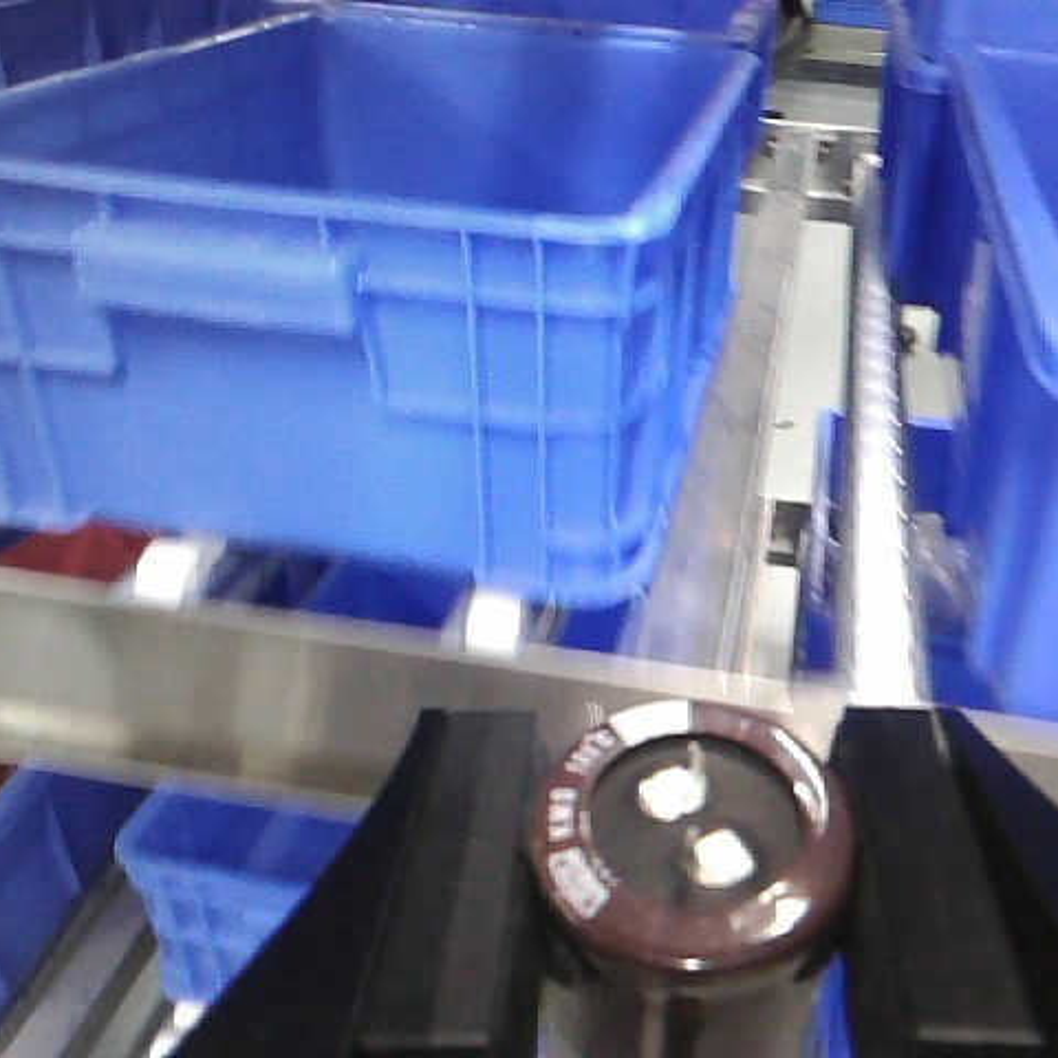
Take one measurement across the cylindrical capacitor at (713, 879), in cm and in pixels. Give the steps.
Physical span ≈ 2.5 cm
Endpoints: (538, 879), (849, 879)
Span in pixels = 849 − 538 = 311 px
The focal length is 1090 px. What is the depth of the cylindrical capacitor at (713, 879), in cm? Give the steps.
Distance from the camera = focal length × physical span ÷ span in pixels = 1090 × 2.5 ÷ 311 = 8.8 cm
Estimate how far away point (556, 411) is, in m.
0.418
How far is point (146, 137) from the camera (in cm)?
57.1
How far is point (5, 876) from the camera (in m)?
0.776
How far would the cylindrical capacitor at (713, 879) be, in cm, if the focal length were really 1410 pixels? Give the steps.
Distance from the camera = focal length × physical span ÷ span in pixels = 1410 × 2.5 ÷ 311 = 11.3 cm
